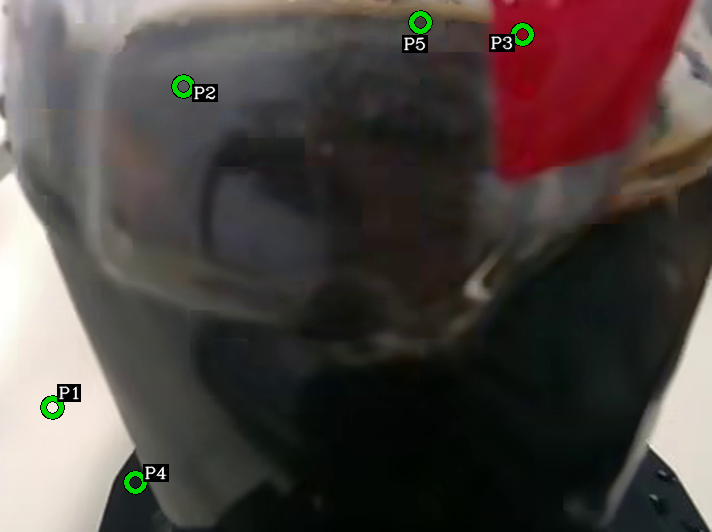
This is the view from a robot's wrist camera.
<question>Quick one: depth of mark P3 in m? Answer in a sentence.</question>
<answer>Measured from the camera, mark P3 is 0.09m away.</answer>
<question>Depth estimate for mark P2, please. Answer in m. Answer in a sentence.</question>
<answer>From the viewpoint of this photo, mark P2 is 0.09m away.</answer>
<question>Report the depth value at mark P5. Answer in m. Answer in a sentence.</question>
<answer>From the look of it, mark P5 is 0.08m from the camera.</answer>
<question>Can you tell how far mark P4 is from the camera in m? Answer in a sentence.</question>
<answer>The estimated depth of mark P4 from the camera is 0.07m.</answer>
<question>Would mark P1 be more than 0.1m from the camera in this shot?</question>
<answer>Yes</answer>
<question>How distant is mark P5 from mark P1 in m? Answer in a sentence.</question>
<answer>The Euclidean distance from mark P1 to mark P5 measures 0.12m.</answer>
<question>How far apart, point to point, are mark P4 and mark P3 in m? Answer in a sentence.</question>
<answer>The distance of mark P4 from mark P3 is about 0.07m.</answer>
